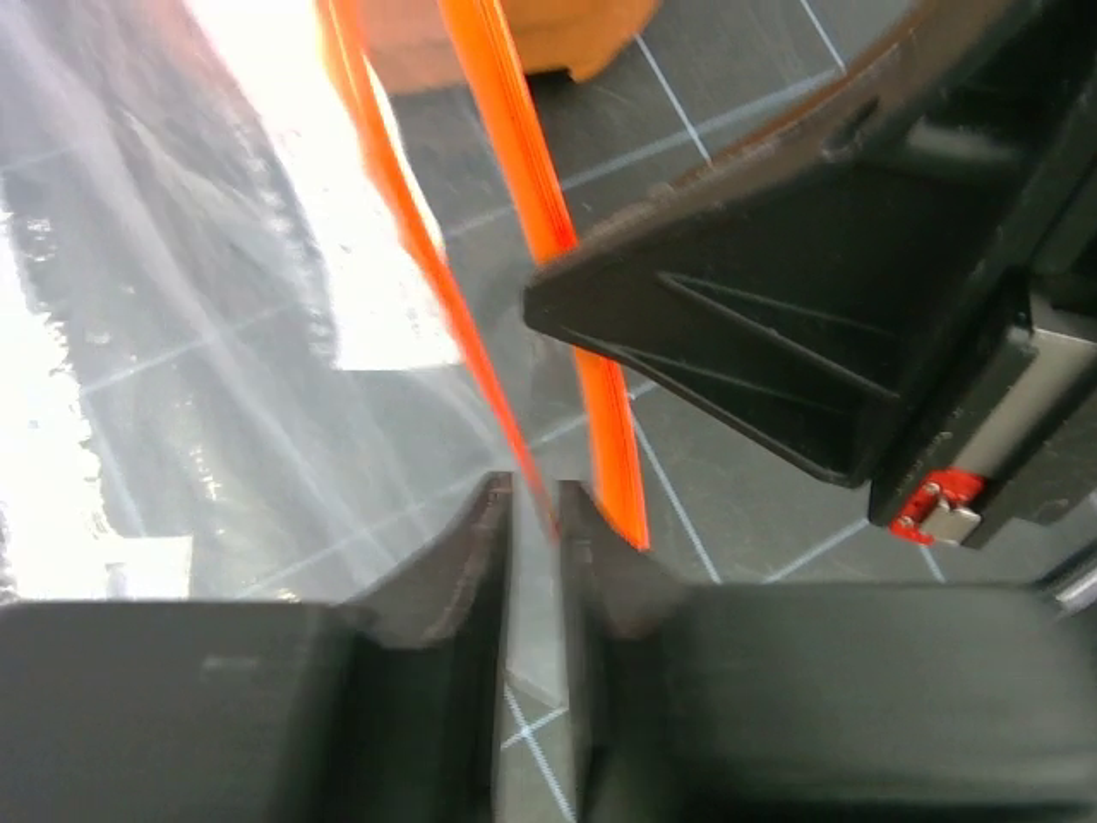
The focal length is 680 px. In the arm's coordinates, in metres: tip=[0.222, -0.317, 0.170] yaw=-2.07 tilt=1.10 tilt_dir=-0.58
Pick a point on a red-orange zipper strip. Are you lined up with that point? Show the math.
Red-orange zipper strip: pixel (477, 26)
Where the gripper would land if lowered straight down: (484, 532)
Gap right in the picture ≈ -0.018 m
Gap up in the picture ≈ 0.080 m
Picture right, in the arm's axes = (cos(yaw), sin(yaw)) = (cos(-2.07), sin(-2.07)) = (-0.479, -0.878)
Picture up, in the arm's axes = (-sin(yaw), cos(yaw)) = (0.878, -0.479)
Move = gap right × picture right + gap up × picture up = -0.018 × (-0.479, -0.878) + 0.080 × (0.878, -0.479) = (0.079, -0.023) m
New position = tip + move = (0.222, -0.317) + (0.079, -0.023) = (0.301, -0.340) m
Length of the move = √(0.079² + (-0.023)²) = 0.082 m
Lined up (within 0.02 m)? 0.082 ≥ 0.02, so no
